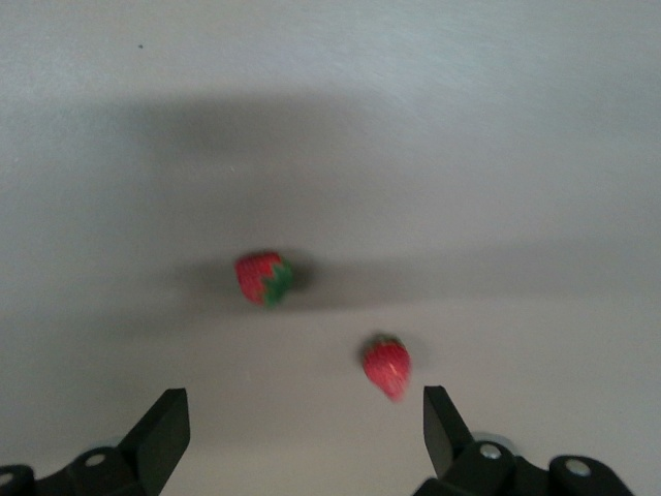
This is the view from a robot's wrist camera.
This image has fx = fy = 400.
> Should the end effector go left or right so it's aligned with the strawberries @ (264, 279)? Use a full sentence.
To reach the strawberries @ (264, 279), the hand has to go left.
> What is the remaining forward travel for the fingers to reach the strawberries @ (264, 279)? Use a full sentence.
The forward offset of the strawberries @ (264, 279) from the gripper's fingertips along the gripper's pointing direction is 3in.
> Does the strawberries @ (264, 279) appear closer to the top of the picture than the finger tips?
Yes.
